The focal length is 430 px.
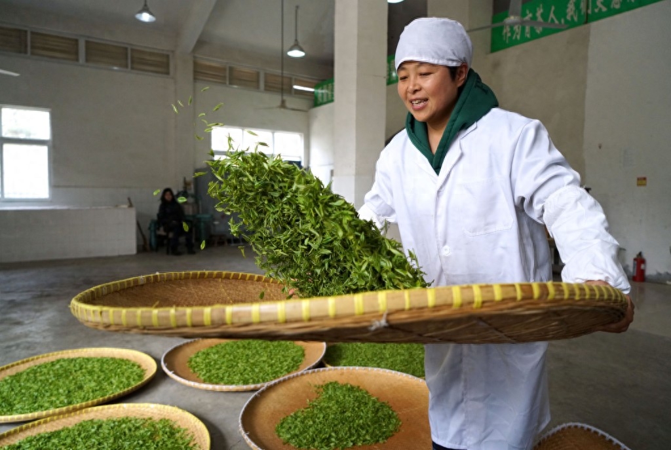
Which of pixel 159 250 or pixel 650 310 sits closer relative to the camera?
pixel 650 310

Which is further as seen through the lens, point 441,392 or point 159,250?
point 159,250

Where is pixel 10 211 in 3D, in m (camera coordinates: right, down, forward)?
(-5.96, -0.25, 7.86)

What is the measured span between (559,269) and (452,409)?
665 centimetres

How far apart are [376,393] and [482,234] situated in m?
1.64

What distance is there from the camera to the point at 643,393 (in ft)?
9.52

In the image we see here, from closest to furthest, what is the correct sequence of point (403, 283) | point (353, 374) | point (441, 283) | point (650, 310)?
1. point (403, 283)
2. point (441, 283)
3. point (353, 374)
4. point (650, 310)

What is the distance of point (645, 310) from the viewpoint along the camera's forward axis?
194 inches

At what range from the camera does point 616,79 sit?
668cm

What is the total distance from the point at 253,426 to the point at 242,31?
10562mm

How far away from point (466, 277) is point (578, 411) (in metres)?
2.02

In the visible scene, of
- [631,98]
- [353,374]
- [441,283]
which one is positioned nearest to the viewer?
[441,283]

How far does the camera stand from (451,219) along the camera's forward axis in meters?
1.33

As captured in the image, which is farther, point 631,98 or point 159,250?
point 159,250

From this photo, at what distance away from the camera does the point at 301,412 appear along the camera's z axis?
237 centimetres

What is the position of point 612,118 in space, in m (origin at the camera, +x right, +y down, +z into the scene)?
(4.37, -1.68, 6.77)

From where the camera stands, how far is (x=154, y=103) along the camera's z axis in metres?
10.5

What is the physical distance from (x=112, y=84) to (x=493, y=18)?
851 centimetres

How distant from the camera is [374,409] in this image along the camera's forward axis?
2.38 m

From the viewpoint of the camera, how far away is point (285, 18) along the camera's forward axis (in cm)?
1037

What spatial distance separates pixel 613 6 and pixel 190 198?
9.40m

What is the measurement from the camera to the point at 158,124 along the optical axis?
1066 centimetres

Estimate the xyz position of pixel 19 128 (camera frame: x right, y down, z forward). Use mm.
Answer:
(-6746, -2059, 9164)
